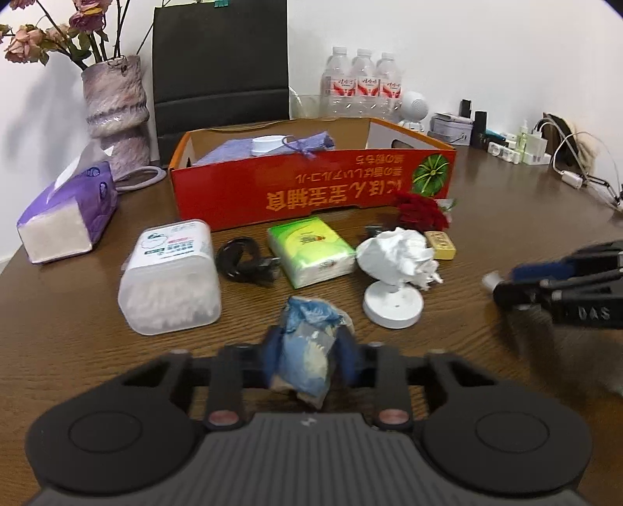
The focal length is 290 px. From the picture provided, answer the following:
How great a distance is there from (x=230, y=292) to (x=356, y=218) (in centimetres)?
15.9

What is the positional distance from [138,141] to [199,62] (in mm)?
197

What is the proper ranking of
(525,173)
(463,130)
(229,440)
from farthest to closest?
(463,130)
(525,173)
(229,440)

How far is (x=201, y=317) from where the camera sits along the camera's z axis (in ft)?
0.584

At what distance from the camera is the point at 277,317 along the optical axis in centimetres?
19.3

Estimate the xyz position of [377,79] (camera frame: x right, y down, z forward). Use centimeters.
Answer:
(15.9, -42.6, 57.5)

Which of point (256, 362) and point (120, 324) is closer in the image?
point (256, 362)

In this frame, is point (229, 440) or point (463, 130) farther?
point (463, 130)

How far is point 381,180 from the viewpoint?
30.7 cm

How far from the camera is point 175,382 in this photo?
0.073 metres

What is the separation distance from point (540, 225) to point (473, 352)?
0.291m

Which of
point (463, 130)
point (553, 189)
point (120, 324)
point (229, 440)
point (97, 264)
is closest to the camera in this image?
point (229, 440)

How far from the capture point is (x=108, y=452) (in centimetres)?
3.9

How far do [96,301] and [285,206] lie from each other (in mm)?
203

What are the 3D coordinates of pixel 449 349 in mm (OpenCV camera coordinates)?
(90, 56, 167)

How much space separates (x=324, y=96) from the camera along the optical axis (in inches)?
23.48

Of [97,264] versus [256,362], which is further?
[97,264]

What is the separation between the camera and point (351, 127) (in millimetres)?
489

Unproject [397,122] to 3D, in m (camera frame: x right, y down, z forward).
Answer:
(0.226, -0.360, 0.668)

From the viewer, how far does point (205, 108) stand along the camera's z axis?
46.0 cm

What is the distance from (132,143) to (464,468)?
626mm

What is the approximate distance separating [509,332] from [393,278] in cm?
10.2

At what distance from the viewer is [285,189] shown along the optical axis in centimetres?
28.0
